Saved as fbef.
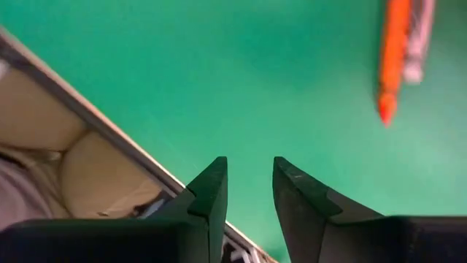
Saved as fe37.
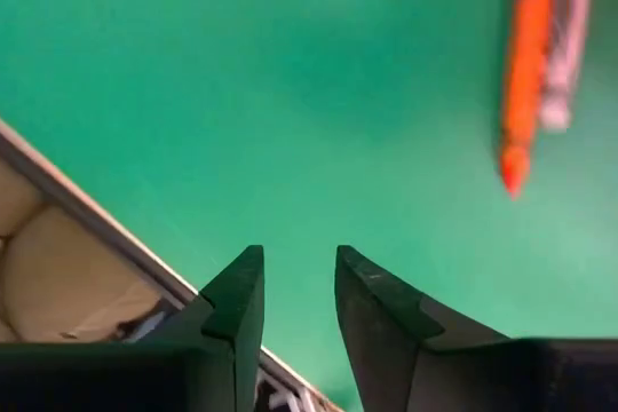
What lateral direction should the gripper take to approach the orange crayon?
right
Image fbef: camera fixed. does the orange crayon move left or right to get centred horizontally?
left
